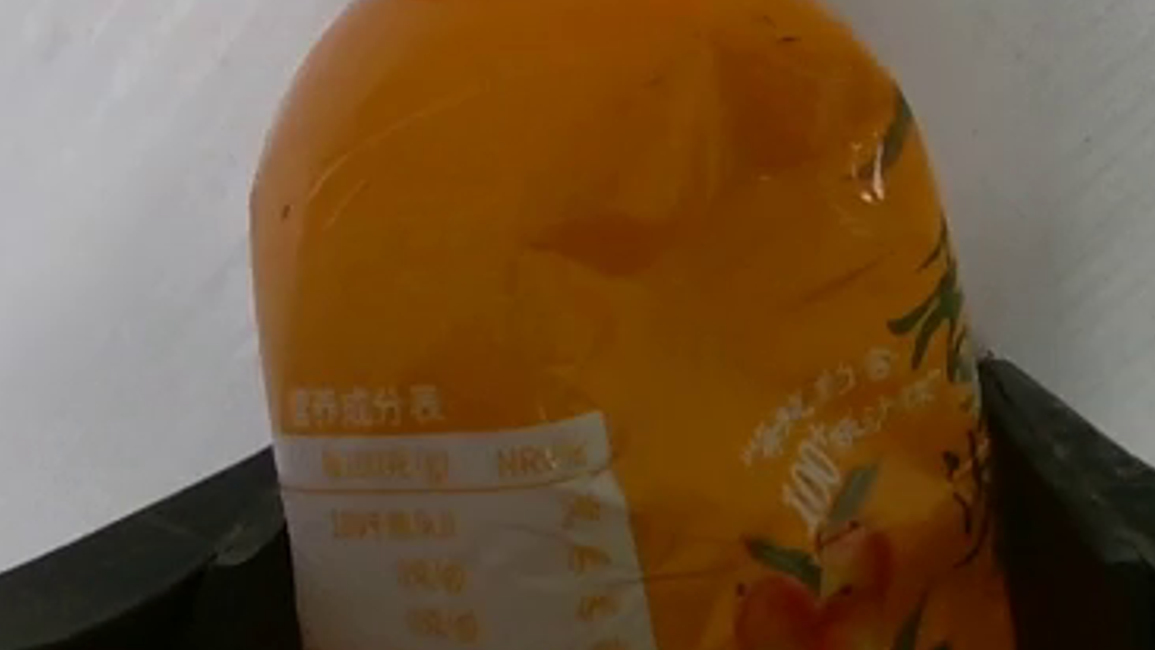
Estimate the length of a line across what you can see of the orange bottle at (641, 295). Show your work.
Physical size ≈ 5.3 cm
Endpoints: (259, 348), (950, 253)
Size in pixels = √((950 - 259)² + (348 - 253)²) = 697 px
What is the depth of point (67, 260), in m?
0.144
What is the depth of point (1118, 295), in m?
0.142
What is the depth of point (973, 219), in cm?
14.0
